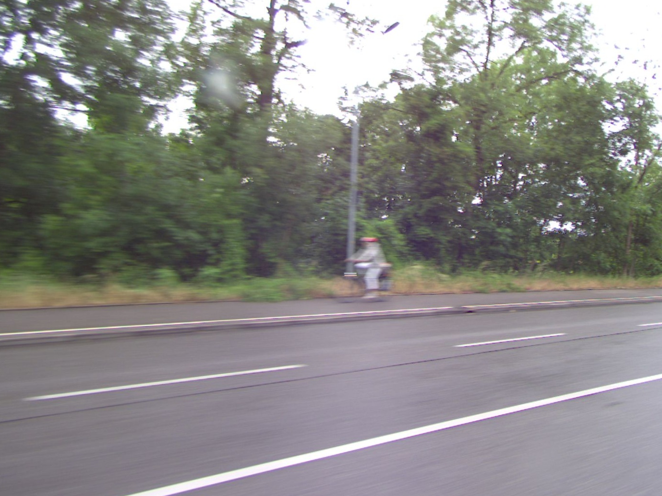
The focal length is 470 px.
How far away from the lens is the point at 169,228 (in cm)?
1373

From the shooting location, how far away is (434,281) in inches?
643

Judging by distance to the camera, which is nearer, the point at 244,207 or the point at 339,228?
the point at 244,207

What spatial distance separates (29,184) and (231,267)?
6.55m

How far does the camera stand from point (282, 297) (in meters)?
13.0

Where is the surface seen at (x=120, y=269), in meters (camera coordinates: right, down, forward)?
(-5.66, 0.57, 13.19)

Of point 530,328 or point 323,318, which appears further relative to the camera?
point 323,318

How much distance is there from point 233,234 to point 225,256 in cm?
68

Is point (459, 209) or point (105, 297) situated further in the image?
point (459, 209)

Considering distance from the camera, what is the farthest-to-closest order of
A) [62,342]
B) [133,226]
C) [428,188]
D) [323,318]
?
[428,188]
[133,226]
[323,318]
[62,342]

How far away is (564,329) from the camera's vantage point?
939cm

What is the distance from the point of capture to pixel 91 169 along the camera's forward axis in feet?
41.6

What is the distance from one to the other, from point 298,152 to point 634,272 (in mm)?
21976

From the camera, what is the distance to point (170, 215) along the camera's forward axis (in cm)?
1415

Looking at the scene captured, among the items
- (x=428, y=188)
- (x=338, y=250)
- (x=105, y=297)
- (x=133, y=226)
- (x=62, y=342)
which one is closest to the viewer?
(x=62, y=342)

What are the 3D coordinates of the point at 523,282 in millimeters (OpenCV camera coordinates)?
(7686, 1319, 18362)

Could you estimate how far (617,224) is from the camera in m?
23.1

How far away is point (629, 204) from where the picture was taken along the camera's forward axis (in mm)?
25416

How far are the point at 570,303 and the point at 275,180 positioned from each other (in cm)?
1017

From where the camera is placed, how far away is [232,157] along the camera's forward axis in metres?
18.7

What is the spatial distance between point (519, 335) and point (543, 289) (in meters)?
9.86

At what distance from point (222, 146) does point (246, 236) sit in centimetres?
366

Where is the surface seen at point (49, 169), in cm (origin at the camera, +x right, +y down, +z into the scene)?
(-793, -213, 1403)
